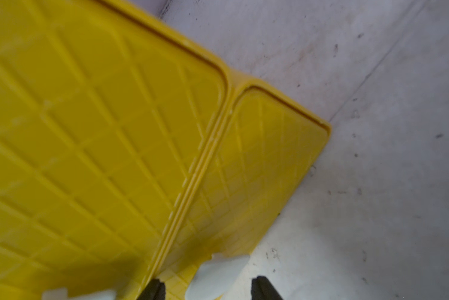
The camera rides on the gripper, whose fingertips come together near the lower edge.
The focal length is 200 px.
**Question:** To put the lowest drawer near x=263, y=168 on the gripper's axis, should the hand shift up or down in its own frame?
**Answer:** up

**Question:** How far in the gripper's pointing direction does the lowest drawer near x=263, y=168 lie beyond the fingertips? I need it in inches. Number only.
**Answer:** 0.8

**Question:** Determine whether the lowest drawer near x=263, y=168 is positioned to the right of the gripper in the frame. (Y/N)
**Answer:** Y.

